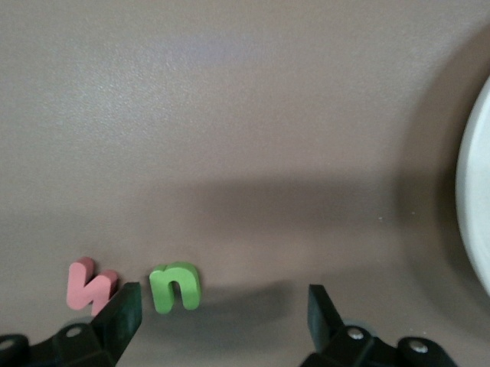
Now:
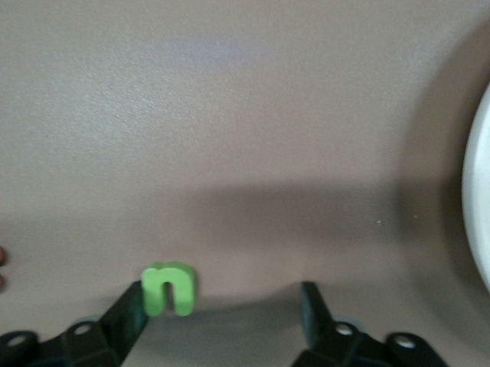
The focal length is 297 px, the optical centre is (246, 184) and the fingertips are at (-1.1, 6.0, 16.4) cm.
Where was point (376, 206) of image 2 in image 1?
[377, 204]
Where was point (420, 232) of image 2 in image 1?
[418, 227]
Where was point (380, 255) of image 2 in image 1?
[381, 249]
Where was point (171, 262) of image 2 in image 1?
[176, 259]
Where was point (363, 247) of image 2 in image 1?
[364, 241]
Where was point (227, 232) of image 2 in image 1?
[232, 226]
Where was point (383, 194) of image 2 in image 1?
[384, 193]
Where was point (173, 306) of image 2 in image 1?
[180, 303]
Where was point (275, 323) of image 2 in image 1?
[277, 312]
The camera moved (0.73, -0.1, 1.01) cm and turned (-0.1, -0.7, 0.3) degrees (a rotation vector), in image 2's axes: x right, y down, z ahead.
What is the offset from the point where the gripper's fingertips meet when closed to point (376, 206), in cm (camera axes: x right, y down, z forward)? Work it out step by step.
Match in image 1: (377, 204)
Lens distortion: small
Without the rotation = (377, 204) rotated by (0.1, 0.7, -0.3) degrees = (381, 203)
Parallax in x = 381 - 376 = 5 px, too small to triangulate
Depth by eye: about 14.5 cm
Right of the camera = (x - centre x) * depth / focal length = (376 - 246) * 14.5 / 297 = 6.3 cm
Down from the camera = (y - centre y) * depth / focal length = (206 - 184) * 14.5 / 297 = 1.1 cm
Offset = (right, down, depth) - fingertips = (6.3, 1.1, 14.5) - (-1.1, 6.0, 16.4) = (7.4, -4.9, -1.9) cm
Between the fingers? no
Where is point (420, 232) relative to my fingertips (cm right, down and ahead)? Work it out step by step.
Match in image 1: (418, 227)
Lens distortion: small
Without the rotation = (418, 227) rotated by (0.1, 0.7, -0.3) degrees = (423, 226)
Parallax in y = 226 - 232 = -6 px, too small to triangulate
Depth by eye: about 14.5 cm
Right of the camera = (x - centre x) * depth / focal length = (420 - 246) * 14.5 / 297 = 8.5 cm
Down from the camera = (y - centre y) * depth / focal length = (232 - 184) * 14.5 / 297 = 2.3 cm
Offset = (right, down, depth) - fingertips = (8.5, 2.3, 14.5) - (-1.1, 6.0, 16.4) = (9.6, -3.7, -1.9) cm
Between the fingers? no
